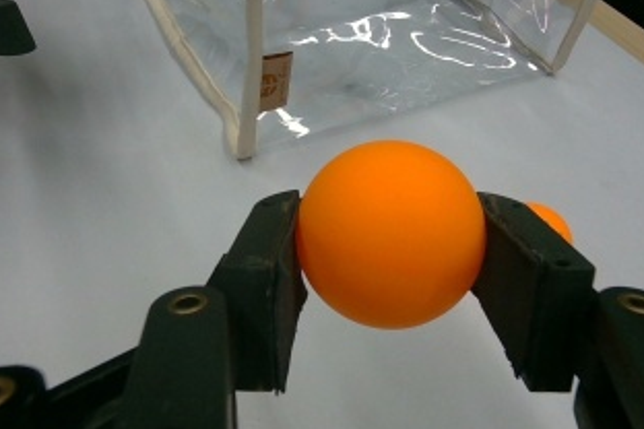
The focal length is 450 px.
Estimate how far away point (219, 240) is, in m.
0.211
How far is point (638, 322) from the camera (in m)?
0.061
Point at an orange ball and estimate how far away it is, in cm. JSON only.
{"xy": [391, 238], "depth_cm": 7.1}
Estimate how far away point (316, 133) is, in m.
0.263
